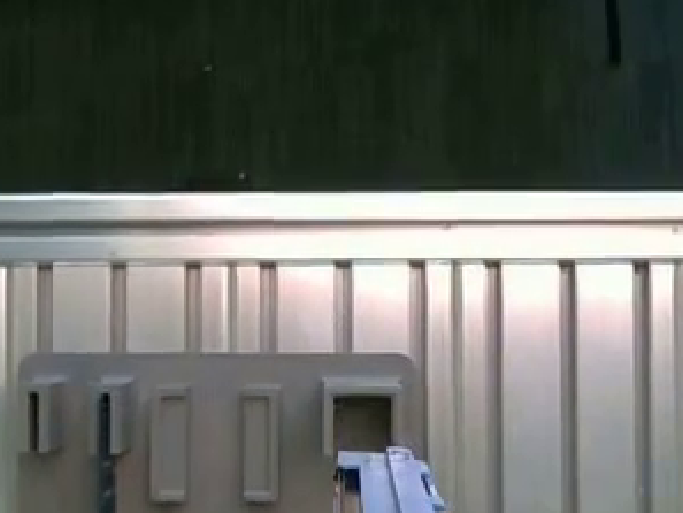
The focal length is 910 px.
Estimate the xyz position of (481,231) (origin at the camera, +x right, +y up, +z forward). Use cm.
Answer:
(7.5, 1.3, 48.6)

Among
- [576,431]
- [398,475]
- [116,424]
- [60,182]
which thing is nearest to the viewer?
[398,475]

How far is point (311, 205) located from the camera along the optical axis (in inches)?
19.12

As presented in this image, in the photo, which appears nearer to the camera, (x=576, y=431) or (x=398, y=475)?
(x=398, y=475)

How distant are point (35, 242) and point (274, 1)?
91.4 cm

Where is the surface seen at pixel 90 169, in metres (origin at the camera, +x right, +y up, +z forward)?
(-0.358, 0.124, 1.305)

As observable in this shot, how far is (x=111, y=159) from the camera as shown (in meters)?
1.305

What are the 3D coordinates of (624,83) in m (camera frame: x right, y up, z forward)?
(0.409, 0.249, 1.318)

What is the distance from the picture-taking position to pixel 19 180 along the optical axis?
1305mm

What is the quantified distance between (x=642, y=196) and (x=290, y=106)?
0.876m

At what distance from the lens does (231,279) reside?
0.483 metres

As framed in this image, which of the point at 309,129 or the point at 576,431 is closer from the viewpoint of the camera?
the point at 576,431

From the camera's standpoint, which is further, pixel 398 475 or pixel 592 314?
pixel 592 314

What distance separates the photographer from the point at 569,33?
132.2 centimetres

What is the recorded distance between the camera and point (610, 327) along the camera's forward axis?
0.482m

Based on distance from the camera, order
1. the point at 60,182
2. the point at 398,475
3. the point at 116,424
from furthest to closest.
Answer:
the point at 60,182 → the point at 116,424 → the point at 398,475

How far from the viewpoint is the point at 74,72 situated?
131.4cm

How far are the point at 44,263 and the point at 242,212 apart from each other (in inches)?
4.27

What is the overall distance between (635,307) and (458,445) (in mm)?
120

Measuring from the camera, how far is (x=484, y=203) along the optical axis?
486 mm

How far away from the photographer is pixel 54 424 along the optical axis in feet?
1.496

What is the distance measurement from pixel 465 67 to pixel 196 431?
956mm

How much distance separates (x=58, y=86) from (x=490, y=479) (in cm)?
103.2
